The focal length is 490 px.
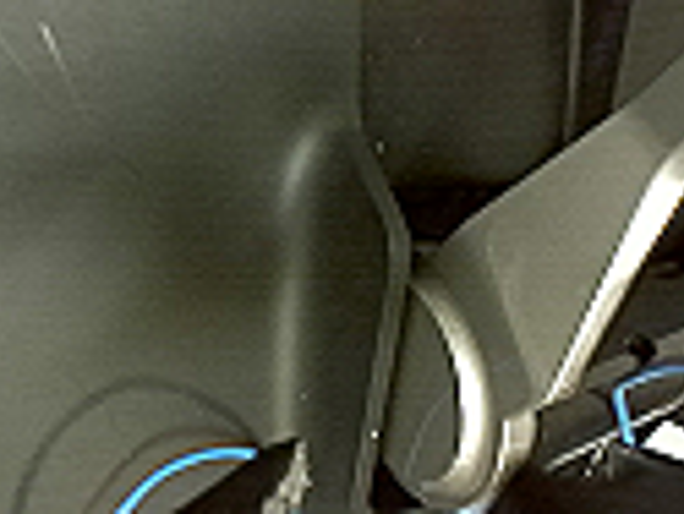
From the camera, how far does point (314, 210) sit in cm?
21.4

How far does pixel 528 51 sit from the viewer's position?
305 mm

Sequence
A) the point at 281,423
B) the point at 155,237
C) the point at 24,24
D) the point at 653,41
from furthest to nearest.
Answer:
the point at 653,41
the point at 281,423
the point at 155,237
the point at 24,24

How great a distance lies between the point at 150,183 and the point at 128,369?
0.076 meters

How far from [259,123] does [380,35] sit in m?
0.097

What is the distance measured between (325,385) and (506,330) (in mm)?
91

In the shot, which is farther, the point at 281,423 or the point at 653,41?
the point at 653,41

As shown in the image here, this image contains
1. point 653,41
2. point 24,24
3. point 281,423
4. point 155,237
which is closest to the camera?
point 24,24

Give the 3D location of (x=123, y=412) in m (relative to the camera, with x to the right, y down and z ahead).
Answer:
(-0.090, 0.064, 0.203)

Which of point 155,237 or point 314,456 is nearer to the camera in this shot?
point 155,237

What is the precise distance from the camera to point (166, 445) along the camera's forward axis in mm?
216

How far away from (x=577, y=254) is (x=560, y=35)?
0.216 metres

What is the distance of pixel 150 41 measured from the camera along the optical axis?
177 mm

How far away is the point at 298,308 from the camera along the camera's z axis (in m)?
0.223

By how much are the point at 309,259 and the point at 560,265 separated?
103 millimetres

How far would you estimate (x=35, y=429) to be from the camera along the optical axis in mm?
189

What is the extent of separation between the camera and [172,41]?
0.180 metres

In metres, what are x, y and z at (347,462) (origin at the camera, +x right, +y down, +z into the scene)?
(0.003, 0.103, 0.242)

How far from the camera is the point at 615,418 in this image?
0.233 meters

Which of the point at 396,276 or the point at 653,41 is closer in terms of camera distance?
the point at 396,276

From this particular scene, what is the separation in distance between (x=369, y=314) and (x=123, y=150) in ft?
0.377

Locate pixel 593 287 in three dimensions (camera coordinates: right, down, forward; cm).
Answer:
(8.4, 1.0, 16.0)

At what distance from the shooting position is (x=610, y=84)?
311 millimetres
